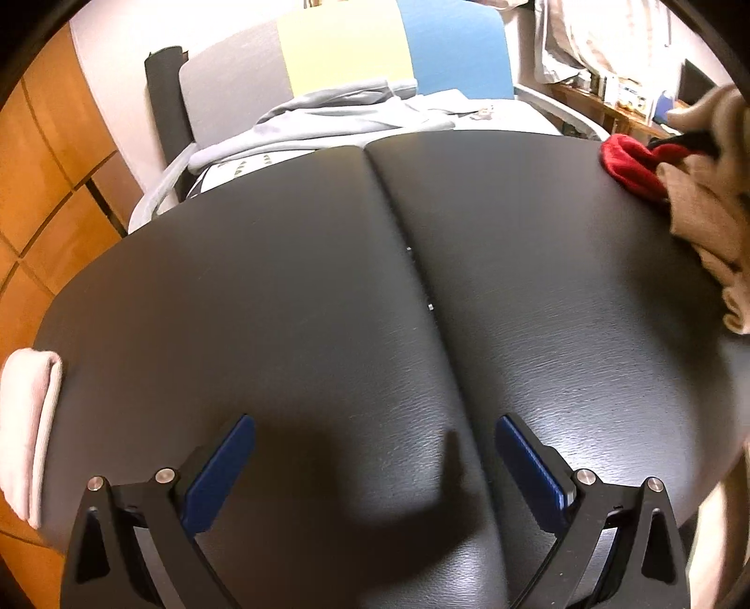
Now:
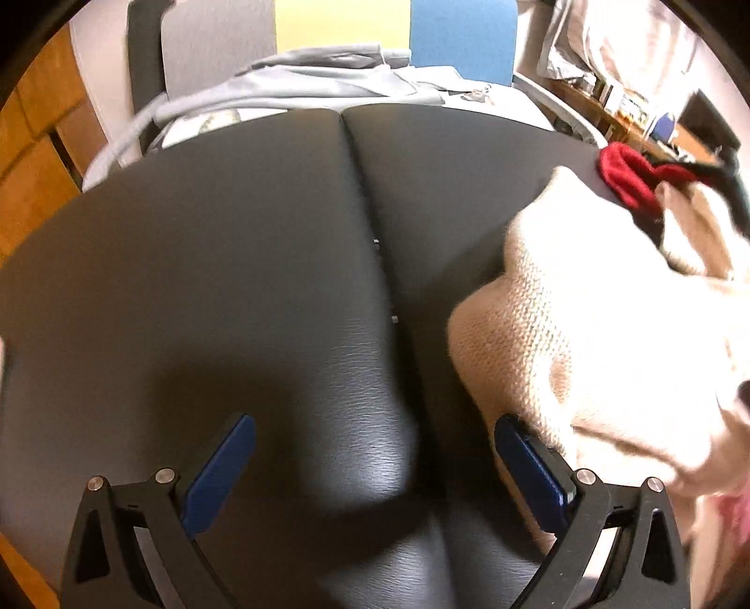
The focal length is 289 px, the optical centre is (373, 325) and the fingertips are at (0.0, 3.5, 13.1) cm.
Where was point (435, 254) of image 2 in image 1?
[464, 261]
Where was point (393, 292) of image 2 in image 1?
[430, 298]
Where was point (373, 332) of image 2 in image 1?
[411, 335]
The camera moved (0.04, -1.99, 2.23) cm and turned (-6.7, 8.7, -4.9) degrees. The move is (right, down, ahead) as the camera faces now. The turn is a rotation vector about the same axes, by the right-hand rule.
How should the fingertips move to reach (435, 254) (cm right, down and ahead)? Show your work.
In image 1: (464, 261)
Lens distortion: small
Corrected for the turn = (464, 261) rotated by (6.7, -8.7, 4.9) degrees = (426, 234)
Disparity in y = 234 - 254 = -20 px
Pixels from centre = 234 - 325 = -91 px
Depth = (focal length * move down - pixels from centre * move ahead) / disparity = (289 * (-1.99) - (-91) * 2.23) / (-20) = (-575.11 - (-202.93)) / (-20) = -372.18 / (-20) = 18.6 cm
Right of the camera ≈ 4.1 cm
Down from the camera ≈ -4.8 cm
Offset = (right, down, depth) - fingertips = (4.1, -4.8, 18.6) - (0.0, 3.5, 13.1) = (4.1, -8.3, 5.5) cm
Would the fingertips close on that exact spot? no
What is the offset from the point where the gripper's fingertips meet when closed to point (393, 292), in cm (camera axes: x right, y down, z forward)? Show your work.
In image 1: (430, 298)
Lens distortion: small
Corrected for the turn = (430, 298) rotated by (6.7, -8.7, 4.9) degrees = (390, 267)
Disparity in y = 267 - 292 = -25 px
Pixels from centre = 267 - 325 = -58 px
Depth = (focal length * move down - pixels from centre * move ahead) / disparity = (289 * (-1.99) - (-58) * 2.23) / (-25) = (-575.11 - (-129.34)) / (-25) = -445.77 / (-25) = 17.8 cm
Right of the camera = (x - centre x) * depth / focal length = (393 - 373) * 17.8 / 289 = 1.2 cm
Down from the camera = (y - centre y) * depth / focal length = (292 - 325) * 17.8 / 289 = -2.0 cm
Offset = (right, down, depth) - fingertips = (1.2, -2.0, 17.8) - (0.0, 3.5, 13.1) = (1.2, -5.5, 4.7) cm
Would the fingertips close on that exact spot? no
